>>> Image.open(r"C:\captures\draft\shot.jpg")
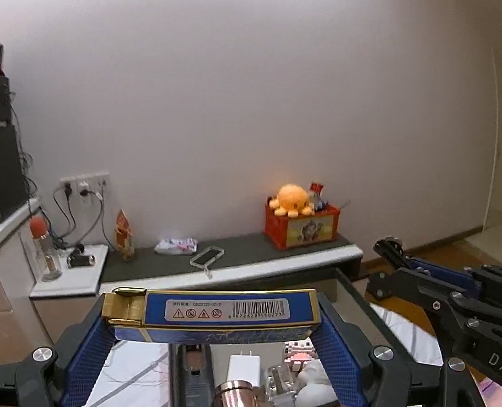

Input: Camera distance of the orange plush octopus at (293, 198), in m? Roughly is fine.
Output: 1.3 m
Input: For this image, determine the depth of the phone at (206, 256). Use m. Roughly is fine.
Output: 1.2 m
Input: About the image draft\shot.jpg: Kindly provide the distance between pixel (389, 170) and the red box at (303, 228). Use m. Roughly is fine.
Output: 0.8 m
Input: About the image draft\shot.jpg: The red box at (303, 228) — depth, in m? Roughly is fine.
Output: 1.3 m
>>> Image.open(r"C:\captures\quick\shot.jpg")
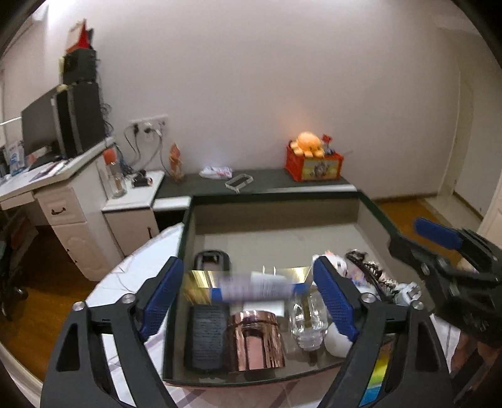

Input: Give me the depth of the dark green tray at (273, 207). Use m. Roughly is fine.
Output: 0.3 m
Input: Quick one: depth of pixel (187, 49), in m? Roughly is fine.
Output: 0.8 m
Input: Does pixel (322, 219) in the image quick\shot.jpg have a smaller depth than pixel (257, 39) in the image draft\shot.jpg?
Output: yes
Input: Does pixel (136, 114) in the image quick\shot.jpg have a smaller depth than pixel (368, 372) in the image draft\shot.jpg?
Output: no
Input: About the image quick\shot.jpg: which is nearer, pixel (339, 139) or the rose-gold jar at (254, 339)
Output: the rose-gold jar at (254, 339)
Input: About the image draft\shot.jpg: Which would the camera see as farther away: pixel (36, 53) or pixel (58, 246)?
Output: pixel (58, 246)
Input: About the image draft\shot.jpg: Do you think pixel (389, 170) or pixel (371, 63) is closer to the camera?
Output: pixel (371, 63)
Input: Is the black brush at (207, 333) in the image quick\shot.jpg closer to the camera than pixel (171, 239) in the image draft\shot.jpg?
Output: yes
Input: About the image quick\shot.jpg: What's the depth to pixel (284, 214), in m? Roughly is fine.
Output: 0.3 m
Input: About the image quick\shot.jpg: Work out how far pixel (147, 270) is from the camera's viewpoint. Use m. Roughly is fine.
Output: 0.2 m
